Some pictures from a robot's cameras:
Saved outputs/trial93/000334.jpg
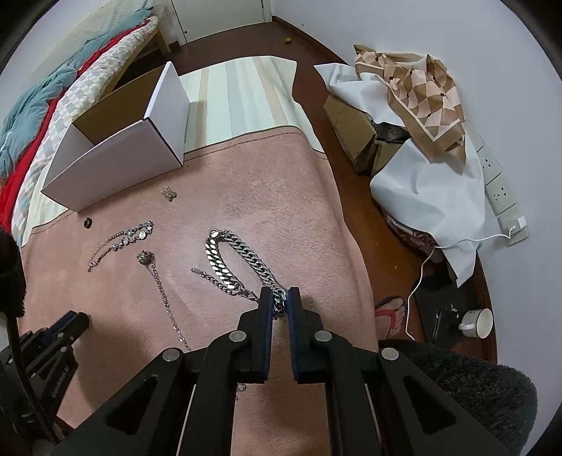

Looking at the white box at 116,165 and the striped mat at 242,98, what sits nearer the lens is the white box.
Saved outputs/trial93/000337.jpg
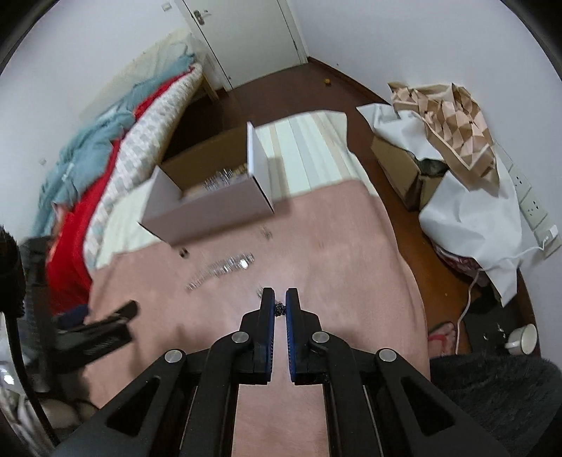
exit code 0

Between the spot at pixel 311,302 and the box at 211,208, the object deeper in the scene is the box at 211,208.
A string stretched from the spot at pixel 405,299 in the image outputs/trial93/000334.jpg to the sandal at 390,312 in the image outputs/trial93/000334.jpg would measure 74 mm.
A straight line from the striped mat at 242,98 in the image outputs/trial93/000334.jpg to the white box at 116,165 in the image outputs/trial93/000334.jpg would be 162 mm long.
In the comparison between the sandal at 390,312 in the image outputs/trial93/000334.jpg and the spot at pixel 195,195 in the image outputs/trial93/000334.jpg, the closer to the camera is the spot at pixel 195,195 in the image outputs/trial93/000334.jpg.
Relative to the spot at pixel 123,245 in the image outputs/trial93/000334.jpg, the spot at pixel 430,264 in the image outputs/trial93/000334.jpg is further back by 370 mm.
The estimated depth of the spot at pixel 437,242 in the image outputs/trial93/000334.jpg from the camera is 405 mm.
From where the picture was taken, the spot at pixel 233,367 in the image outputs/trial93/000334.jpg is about 62 mm away.
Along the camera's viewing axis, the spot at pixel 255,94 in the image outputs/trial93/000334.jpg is 220 mm out.
